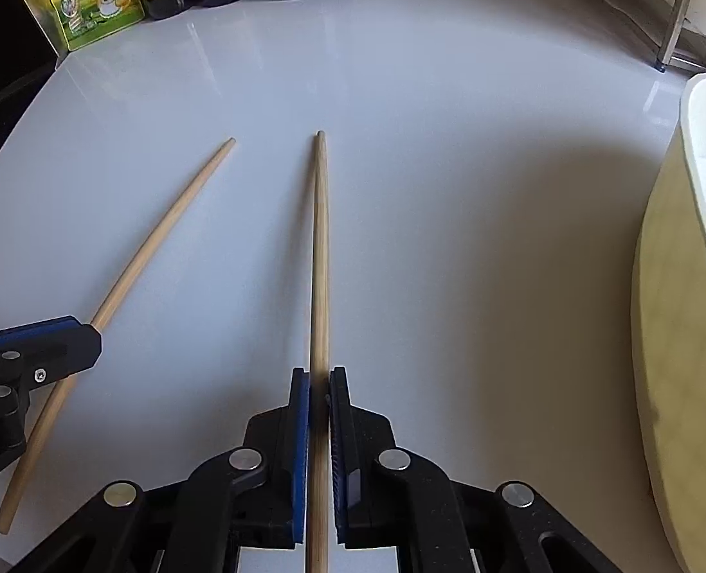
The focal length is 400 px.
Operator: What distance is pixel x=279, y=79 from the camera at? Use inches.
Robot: About 9.7in.
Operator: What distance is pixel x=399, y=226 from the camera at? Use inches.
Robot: About 7.1in.
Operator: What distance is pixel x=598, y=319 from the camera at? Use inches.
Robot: About 6.0in.
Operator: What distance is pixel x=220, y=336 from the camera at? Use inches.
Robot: About 6.4in.
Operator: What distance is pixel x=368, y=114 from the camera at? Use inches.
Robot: About 8.7in.
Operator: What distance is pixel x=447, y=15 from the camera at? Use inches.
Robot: About 11.2in.
